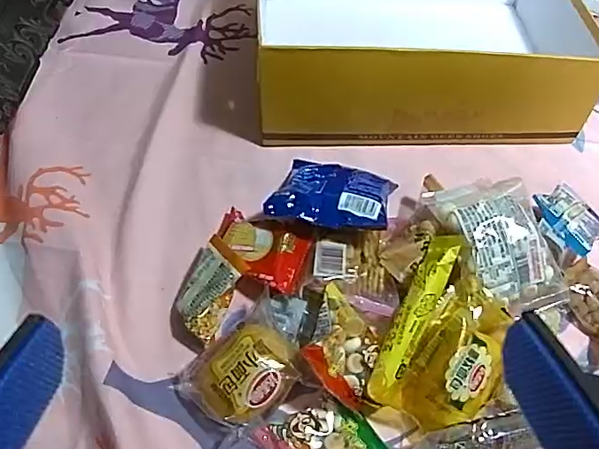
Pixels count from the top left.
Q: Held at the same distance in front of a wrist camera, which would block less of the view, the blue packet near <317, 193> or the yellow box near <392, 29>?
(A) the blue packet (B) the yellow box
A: A
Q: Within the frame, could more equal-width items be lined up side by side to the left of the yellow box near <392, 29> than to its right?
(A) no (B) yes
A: B
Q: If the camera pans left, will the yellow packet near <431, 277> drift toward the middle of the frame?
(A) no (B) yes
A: A
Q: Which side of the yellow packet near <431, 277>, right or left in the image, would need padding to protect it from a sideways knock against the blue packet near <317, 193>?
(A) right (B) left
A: B
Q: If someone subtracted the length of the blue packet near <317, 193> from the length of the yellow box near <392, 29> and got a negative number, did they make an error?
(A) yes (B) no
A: A
